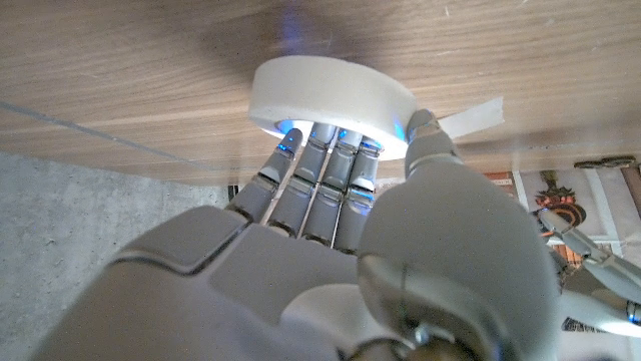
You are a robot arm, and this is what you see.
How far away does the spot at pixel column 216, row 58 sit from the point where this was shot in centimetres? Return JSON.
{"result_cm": 15.5}
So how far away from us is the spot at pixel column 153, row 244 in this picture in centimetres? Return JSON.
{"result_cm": 6.0}
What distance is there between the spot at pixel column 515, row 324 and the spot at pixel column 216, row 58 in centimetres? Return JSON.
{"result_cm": 19.1}
